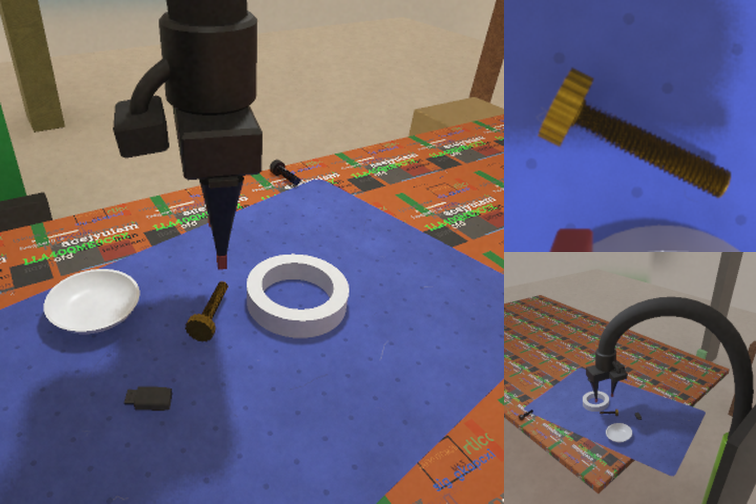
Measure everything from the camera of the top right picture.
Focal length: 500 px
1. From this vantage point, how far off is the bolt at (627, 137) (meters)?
0.186 meters.
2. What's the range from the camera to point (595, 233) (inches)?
8.4 inches.
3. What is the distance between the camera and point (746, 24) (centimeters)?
19.6 centimeters.
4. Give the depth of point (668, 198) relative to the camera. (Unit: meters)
0.211 meters.
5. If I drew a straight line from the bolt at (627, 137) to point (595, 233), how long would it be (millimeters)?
51 millimeters.
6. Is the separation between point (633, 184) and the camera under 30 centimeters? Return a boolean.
True
